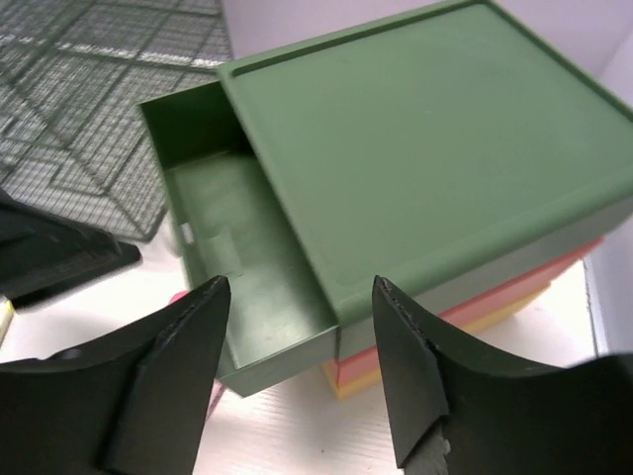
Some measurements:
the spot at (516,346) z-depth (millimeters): 369
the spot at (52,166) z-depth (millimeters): 502
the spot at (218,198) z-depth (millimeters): 276
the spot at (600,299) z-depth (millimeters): 399
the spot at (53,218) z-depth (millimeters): 177
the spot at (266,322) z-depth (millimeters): 227
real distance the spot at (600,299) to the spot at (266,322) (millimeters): 368
